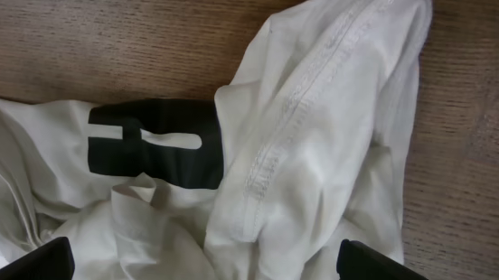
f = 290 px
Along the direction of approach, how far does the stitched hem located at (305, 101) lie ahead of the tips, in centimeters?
Approx. 3.8 centimeters.
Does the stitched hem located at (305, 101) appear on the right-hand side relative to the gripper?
Yes
